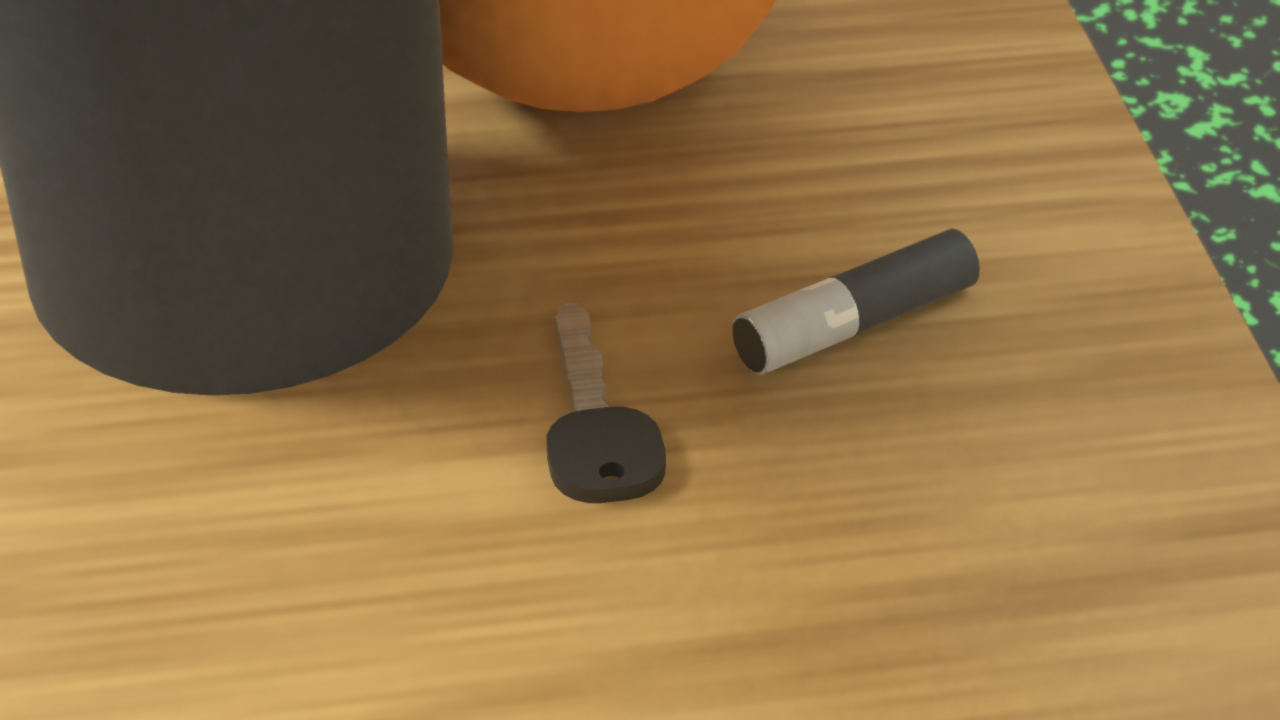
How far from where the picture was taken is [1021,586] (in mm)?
331

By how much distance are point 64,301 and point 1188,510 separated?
180mm

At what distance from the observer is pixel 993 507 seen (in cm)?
34.4

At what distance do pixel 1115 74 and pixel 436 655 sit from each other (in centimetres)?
47.0

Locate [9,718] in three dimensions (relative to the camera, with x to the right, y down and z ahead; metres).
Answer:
(-0.088, 0.050, 0.311)

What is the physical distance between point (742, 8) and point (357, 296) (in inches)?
3.46

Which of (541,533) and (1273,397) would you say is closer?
(541,533)

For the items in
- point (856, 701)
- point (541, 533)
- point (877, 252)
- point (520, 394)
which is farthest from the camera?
point (877, 252)

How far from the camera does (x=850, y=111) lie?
42.1 centimetres

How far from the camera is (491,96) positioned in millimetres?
424

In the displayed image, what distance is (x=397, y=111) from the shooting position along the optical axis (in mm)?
345

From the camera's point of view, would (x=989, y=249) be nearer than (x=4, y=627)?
No

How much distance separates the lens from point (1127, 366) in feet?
1.208

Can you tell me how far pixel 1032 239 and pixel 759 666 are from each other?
0.365ft

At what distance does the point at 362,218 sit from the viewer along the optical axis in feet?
1.146

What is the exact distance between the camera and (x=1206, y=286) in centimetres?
38.4

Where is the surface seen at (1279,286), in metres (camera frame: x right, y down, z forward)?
(0.186, -0.021, 0.650)
